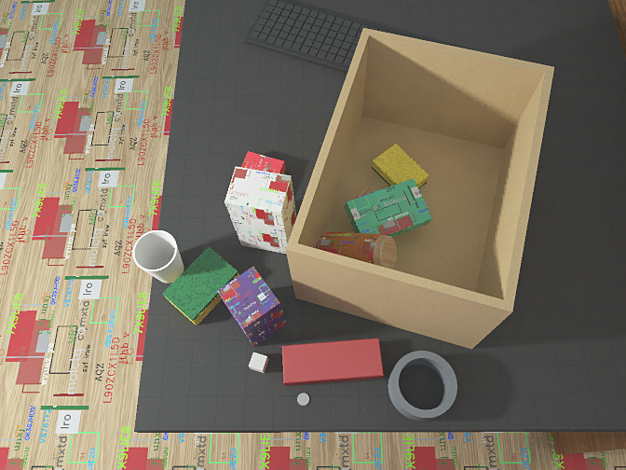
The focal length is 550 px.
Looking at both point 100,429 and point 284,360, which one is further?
point 100,429

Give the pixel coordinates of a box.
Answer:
[253, 306]

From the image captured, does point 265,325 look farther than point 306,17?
No

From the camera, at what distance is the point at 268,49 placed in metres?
1.153

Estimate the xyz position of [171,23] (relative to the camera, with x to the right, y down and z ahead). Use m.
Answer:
(-0.554, -0.828, 2.159)

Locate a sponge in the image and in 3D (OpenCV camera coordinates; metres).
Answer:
(398,167), at (0.154, -0.122, 1.000)

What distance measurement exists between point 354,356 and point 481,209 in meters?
0.357

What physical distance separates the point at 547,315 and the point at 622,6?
676 millimetres

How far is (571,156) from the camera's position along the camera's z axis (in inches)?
40.66

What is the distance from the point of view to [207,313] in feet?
3.044

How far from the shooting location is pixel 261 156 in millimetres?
1022

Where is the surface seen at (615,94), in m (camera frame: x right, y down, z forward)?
(0.590, -0.274, 1.085)

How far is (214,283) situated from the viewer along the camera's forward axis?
0.917 metres

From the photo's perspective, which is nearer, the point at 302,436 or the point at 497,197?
the point at 497,197

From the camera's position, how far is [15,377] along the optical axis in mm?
1624

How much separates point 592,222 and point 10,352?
5.263ft

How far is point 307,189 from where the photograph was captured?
2.537 ft

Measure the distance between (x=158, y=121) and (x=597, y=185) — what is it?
58.11 inches

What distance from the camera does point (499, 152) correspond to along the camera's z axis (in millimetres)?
1038
